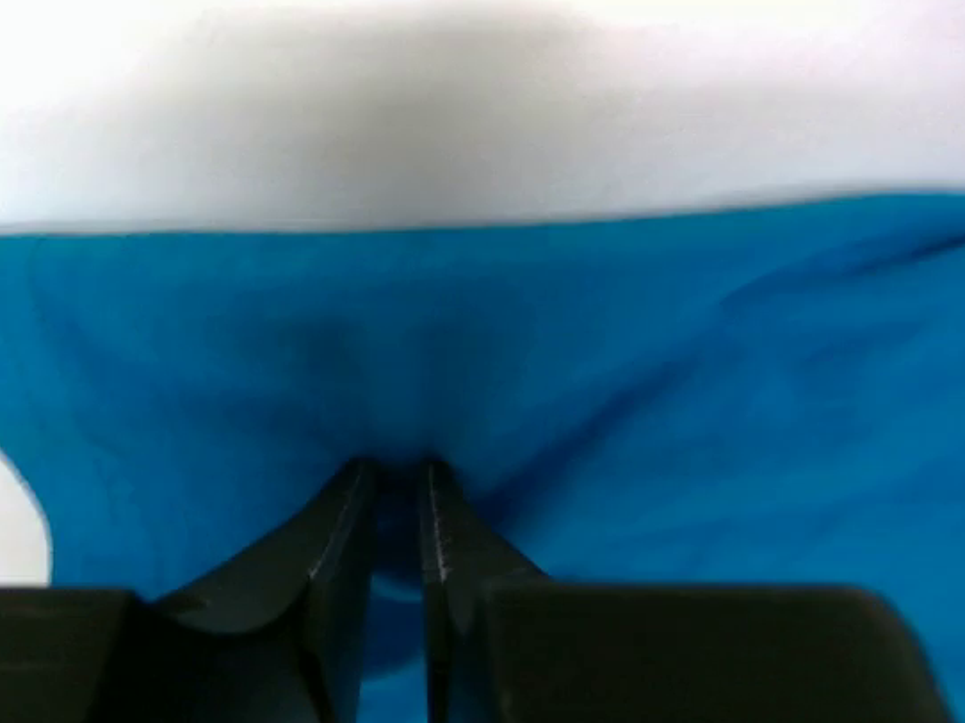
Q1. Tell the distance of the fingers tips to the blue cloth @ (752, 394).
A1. I estimate 7 centimeters.

